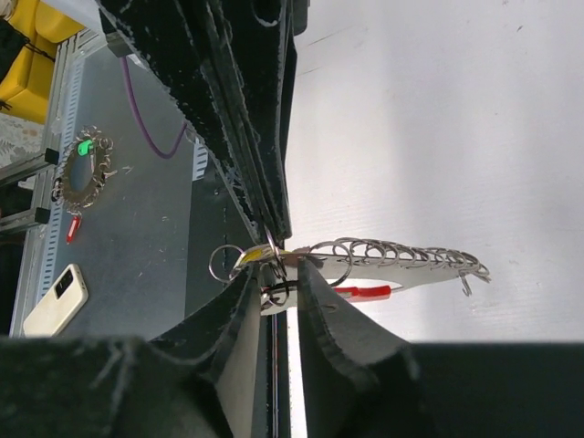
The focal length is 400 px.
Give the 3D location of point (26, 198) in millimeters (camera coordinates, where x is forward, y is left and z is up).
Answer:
(856, 591, 46)

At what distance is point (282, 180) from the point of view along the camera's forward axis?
0.13 m

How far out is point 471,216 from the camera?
365 millimetres

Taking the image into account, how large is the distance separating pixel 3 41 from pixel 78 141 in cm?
201.9

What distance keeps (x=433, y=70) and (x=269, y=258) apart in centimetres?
35.8

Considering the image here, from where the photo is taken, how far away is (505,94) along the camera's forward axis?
37.5 centimetres

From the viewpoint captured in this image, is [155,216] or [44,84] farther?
[44,84]

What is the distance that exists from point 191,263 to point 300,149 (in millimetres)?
212

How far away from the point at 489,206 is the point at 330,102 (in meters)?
0.22

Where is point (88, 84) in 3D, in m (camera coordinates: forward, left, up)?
(0.792, 0.418, 0.276)

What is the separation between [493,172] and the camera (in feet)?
1.19

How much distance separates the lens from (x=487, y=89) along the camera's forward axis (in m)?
0.38

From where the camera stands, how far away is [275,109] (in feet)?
0.39

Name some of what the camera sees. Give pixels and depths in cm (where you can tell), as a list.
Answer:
- red band (364, 292)
- phone (57, 299): 66.5 cm
- yellow tag (255, 257)
- small ring (277, 294)

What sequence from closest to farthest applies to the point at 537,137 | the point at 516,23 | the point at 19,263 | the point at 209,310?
the point at 209,310
the point at 537,137
the point at 516,23
the point at 19,263

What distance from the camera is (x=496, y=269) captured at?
344 millimetres

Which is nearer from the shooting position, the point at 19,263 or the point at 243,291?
the point at 243,291

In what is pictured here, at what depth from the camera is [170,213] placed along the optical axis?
57.4 cm
